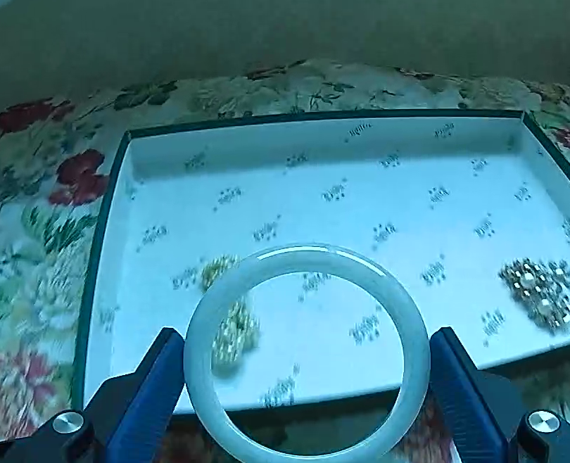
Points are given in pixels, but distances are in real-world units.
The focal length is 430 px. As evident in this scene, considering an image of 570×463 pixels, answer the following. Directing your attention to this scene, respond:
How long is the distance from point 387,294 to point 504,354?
0.468 feet

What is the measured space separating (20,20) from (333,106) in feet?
1.327

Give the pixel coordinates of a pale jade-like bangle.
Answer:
[306, 360]

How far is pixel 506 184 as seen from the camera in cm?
31.1

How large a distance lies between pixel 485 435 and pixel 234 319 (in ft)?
0.572

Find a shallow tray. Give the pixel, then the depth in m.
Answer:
(554, 153), 0.292 m

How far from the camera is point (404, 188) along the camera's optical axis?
0.307 metres

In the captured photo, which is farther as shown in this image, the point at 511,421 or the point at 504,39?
the point at 504,39

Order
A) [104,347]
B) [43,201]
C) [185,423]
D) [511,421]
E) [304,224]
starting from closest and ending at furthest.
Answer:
[511,421] < [185,423] < [104,347] < [304,224] < [43,201]

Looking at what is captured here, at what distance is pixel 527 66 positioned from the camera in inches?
21.74

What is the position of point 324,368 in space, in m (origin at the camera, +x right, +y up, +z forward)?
(0.020, -0.071, 0.215)

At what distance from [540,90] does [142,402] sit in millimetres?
570

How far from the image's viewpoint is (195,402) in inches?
4.23

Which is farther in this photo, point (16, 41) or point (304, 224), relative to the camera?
point (16, 41)

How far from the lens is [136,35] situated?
46.7 centimetres

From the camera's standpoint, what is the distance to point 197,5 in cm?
45.7

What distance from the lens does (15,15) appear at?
0.412m

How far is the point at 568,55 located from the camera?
21.12 inches

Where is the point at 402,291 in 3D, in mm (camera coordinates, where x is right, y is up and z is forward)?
(33, -17, 120)
